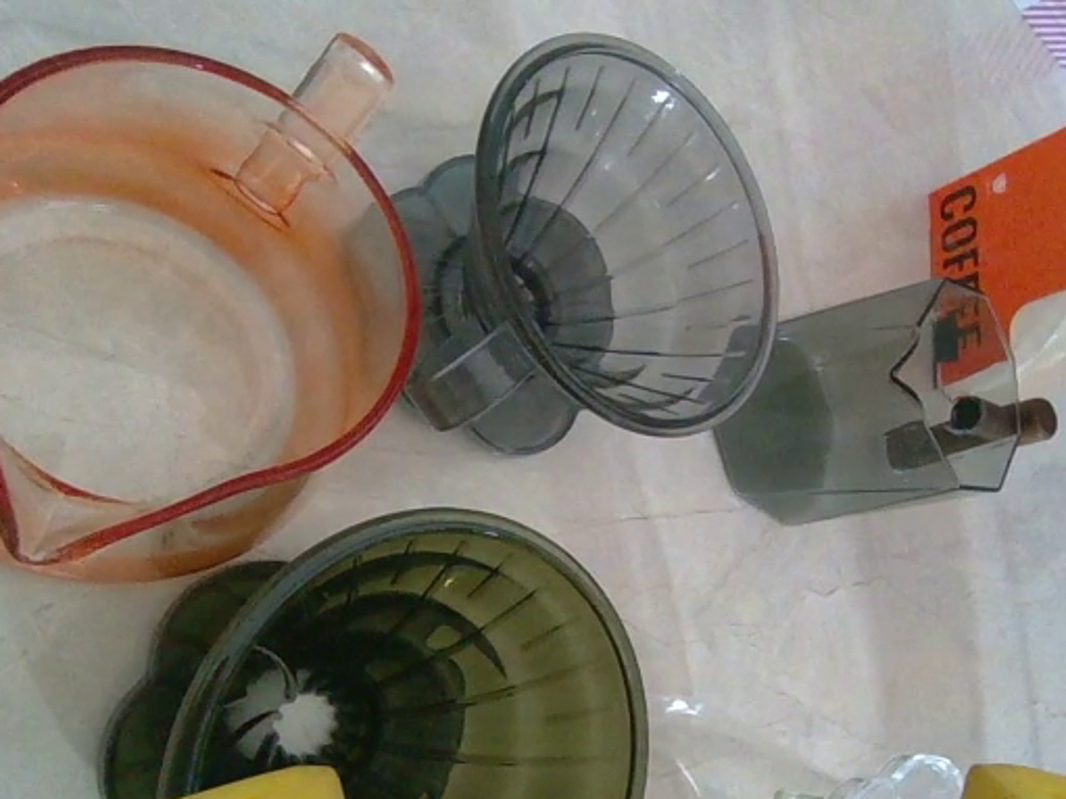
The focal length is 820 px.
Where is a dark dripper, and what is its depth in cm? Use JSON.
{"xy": [407, 706], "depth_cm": 22.3}
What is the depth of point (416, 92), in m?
0.26
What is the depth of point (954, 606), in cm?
47.6
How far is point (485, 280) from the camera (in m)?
0.19
